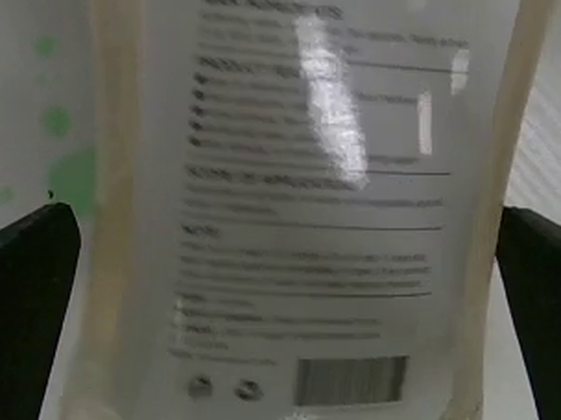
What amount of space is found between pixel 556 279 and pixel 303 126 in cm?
5.1

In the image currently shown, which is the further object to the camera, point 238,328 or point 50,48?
point 50,48

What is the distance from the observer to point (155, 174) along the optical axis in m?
0.114

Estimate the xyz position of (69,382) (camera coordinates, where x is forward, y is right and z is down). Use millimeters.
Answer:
(190, -54, 44)

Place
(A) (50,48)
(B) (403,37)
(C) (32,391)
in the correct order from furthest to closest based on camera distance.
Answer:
(A) (50,48), (C) (32,391), (B) (403,37)

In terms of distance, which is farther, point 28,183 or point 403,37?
point 28,183

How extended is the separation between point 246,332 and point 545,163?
0.092 meters

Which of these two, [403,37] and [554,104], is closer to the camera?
[403,37]

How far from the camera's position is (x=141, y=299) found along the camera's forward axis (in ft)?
0.400

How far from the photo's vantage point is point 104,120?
16.9 centimetres

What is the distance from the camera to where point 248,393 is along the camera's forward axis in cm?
12.5

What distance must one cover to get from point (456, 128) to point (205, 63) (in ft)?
0.141

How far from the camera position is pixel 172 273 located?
0.119 metres

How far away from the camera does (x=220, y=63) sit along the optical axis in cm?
10.7

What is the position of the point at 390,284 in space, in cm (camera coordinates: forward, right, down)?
(12.3, 1.9, 1.2)

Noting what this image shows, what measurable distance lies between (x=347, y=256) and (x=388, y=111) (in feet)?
0.081

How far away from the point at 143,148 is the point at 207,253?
0.020m

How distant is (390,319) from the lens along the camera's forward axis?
0.411ft

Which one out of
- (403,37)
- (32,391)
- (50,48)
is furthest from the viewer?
(50,48)

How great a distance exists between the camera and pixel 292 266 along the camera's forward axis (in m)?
0.118

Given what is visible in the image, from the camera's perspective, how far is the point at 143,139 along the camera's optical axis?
4.45 inches

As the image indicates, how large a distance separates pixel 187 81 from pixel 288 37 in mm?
17

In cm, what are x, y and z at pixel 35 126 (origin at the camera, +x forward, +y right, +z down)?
(17.0, -5.8, -2.0)
